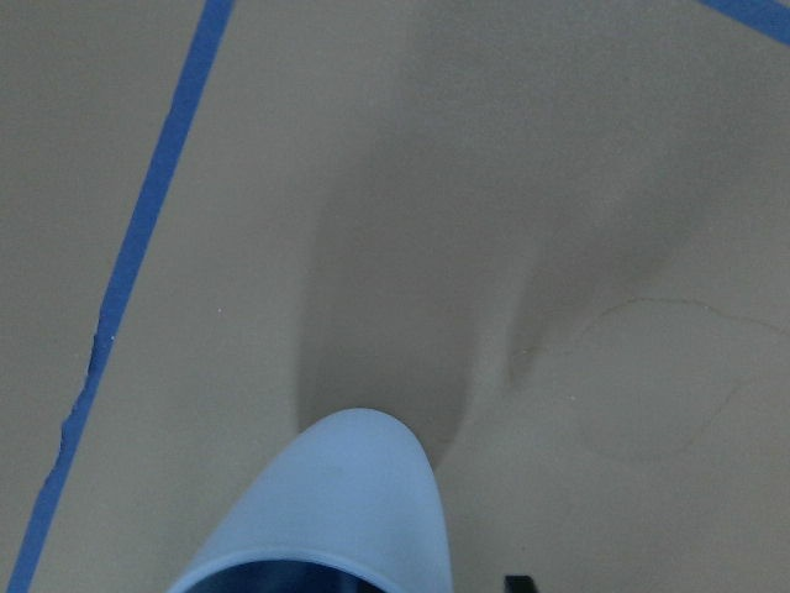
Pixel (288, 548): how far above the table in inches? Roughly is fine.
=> 4
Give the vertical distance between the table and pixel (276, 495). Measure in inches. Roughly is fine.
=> 3
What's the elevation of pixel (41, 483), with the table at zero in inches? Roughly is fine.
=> 0
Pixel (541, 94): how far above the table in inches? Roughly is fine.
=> 0
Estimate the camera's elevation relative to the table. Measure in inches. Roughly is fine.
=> 8
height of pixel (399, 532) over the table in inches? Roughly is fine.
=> 3
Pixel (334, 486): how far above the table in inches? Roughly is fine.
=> 3
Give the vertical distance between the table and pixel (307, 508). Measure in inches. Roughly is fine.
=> 4
